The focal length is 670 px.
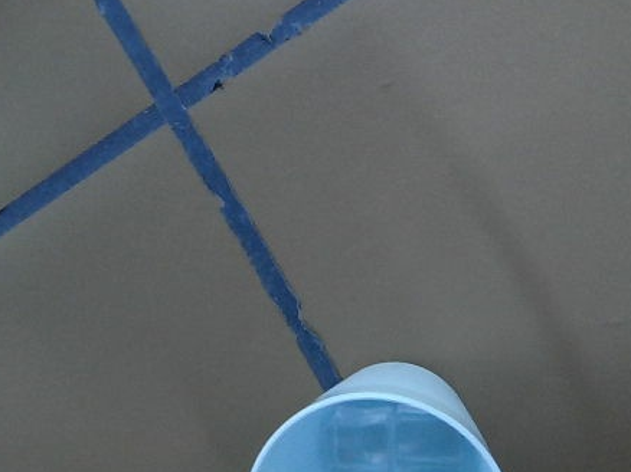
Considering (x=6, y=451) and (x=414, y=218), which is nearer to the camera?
(x=414, y=218)

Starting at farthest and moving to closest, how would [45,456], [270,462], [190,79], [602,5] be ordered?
[45,456]
[190,79]
[602,5]
[270,462]

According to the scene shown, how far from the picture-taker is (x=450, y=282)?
0.258 meters

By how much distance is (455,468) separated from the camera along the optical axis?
0.828 ft

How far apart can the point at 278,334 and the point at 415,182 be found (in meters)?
0.083

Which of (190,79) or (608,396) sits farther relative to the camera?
(190,79)

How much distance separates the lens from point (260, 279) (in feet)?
0.896

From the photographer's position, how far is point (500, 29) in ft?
0.816

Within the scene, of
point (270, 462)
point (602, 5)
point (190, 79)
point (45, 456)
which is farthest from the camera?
point (45, 456)

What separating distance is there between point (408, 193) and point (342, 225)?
0.029m

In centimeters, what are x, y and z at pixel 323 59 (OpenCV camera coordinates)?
(0.3, -6.9, 26.3)

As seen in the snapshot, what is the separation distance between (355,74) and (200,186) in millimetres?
77

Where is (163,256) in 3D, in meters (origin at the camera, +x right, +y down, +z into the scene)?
(-0.064, 0.009, 0.281)

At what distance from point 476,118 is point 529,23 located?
0.039m

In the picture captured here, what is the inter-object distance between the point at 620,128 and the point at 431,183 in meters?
0.071

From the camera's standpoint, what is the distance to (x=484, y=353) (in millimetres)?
256

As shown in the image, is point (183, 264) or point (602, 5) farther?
point (183, 264)

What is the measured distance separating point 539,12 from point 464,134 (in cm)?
5.2

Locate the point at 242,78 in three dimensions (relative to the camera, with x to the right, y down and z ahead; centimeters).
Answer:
(-2.9, -6.3, 27.0)

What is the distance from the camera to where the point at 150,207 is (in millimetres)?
281

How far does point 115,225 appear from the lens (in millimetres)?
284

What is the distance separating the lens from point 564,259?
24.9cm

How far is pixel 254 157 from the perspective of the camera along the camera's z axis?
0.888ft
